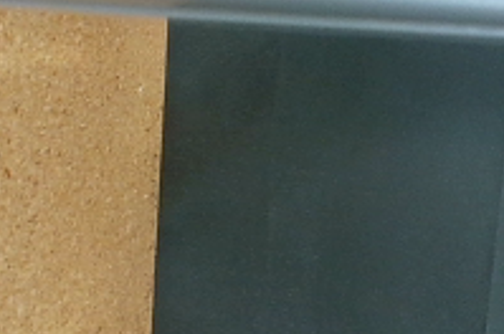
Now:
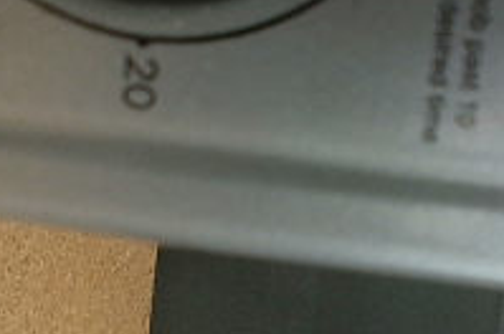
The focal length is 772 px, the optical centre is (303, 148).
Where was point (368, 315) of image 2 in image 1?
[365, 277]
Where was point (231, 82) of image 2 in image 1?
out of view
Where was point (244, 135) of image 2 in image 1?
out of view
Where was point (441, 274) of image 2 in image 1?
out of view
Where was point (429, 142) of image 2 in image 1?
out of view
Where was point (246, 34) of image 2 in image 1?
out of view
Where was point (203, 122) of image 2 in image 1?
out of view
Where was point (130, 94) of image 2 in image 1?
out of view
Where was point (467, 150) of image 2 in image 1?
out of view
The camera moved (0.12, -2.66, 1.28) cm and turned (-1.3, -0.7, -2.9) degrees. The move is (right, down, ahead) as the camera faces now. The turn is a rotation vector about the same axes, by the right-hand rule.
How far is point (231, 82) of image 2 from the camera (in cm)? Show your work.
Same point in image 1: out of view, so can't triangulate
Depth by eye ≈ 6.1 cm
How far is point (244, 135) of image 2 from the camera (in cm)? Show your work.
Same point in image 1: out of view, so can't triangulate
Depth by eye ≈ 6.2 cm
